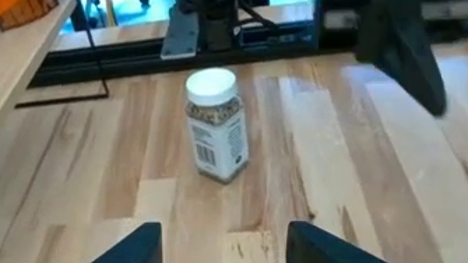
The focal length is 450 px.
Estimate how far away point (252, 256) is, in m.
0.39
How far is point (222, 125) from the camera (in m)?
0.41
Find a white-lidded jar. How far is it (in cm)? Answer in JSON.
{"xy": [214, 125], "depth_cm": 41.2}
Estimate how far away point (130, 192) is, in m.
0.48
